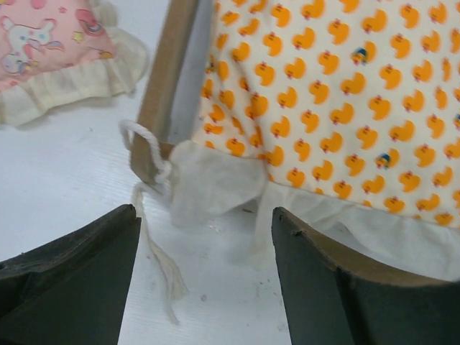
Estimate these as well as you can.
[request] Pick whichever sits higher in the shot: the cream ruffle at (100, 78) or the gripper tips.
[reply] the cream ruffle at (100, 78)
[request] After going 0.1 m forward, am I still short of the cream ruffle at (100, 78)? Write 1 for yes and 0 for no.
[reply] 1
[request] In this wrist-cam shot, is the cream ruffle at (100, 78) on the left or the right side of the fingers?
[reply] left
